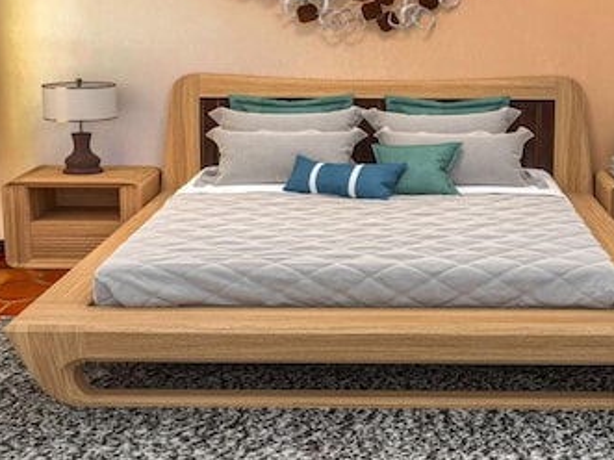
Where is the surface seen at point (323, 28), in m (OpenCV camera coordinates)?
(0.09, -1.10, 5.33)

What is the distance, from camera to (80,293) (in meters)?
3.78

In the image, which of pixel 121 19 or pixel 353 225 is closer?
pixel 353 225

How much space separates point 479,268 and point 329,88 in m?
2.09

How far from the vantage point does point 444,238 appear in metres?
3.84

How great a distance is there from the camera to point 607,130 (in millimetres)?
5308

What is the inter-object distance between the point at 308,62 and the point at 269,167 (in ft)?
2.66

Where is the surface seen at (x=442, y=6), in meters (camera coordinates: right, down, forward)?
(0.73, -1.21, 5.23)

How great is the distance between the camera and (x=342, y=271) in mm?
3570

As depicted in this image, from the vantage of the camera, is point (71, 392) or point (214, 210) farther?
point (214, 210)

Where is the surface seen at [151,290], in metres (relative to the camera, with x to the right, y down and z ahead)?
(-0.55, 0.21, 3.62)

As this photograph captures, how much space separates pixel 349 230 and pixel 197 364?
803mm

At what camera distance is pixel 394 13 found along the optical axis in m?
5.25

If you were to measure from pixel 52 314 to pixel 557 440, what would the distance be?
5.88ft

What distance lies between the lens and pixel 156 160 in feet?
18.5

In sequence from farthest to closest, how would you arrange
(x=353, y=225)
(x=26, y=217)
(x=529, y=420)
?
1. (x=26, y=217)
2. (x=353, y=225)
3. (x=529, y=420)

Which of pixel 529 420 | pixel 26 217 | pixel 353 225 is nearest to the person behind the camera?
pixel 529 420

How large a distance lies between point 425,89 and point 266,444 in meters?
2.54

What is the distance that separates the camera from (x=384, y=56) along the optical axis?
17.5 ft

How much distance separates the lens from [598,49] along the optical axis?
5.20m

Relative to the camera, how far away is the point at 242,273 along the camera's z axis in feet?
11.8

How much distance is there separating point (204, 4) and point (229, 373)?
229 centimetres
